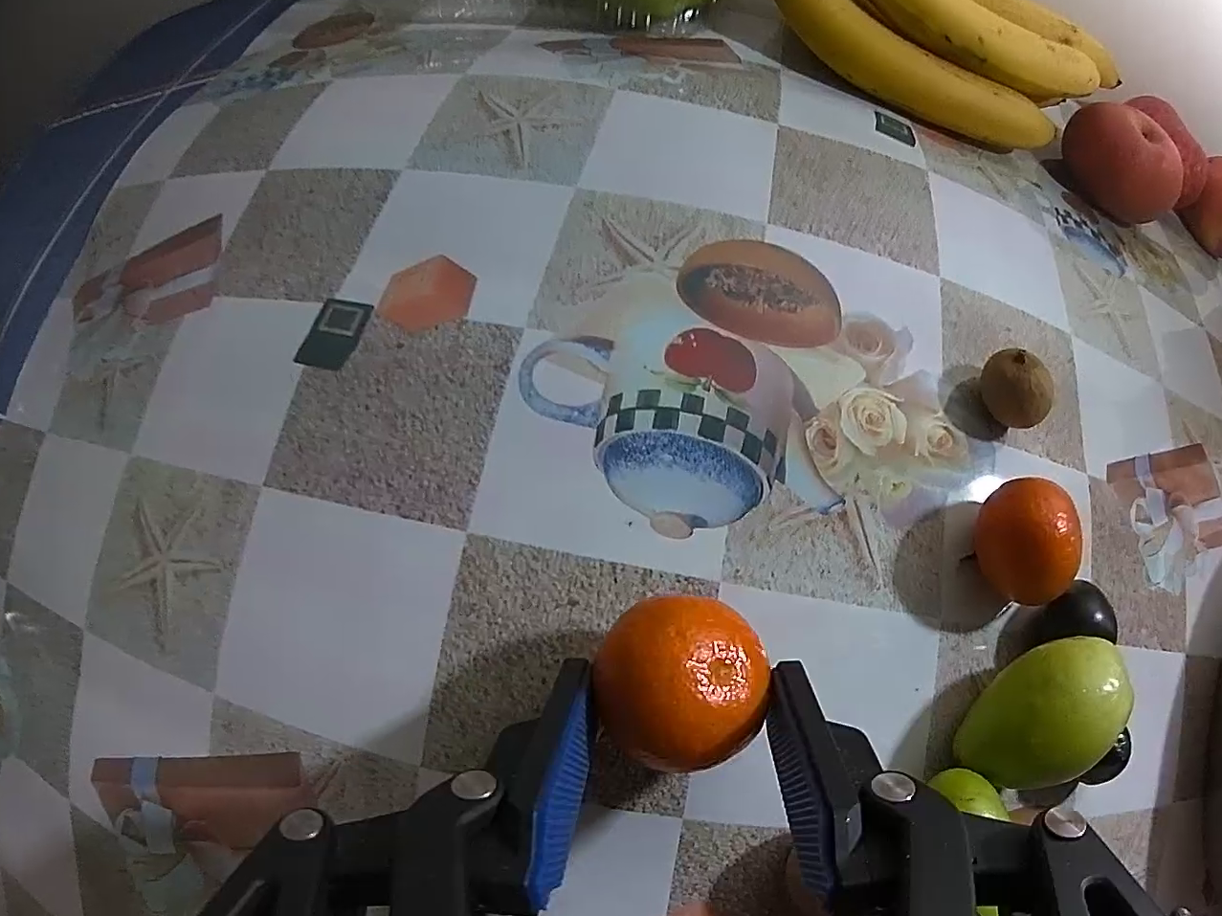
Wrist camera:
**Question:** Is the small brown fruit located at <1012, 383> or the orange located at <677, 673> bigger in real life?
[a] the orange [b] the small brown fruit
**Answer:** a

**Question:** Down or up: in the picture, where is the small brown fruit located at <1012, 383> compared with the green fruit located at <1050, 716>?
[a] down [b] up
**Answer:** b

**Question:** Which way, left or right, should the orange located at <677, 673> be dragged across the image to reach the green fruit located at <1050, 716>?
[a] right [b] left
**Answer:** a

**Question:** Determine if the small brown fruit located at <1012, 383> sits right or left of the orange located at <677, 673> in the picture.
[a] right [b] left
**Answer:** a

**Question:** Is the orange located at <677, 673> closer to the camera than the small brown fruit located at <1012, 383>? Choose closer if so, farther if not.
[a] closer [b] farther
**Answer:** a

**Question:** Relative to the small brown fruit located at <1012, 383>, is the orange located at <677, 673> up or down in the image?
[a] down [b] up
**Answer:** a

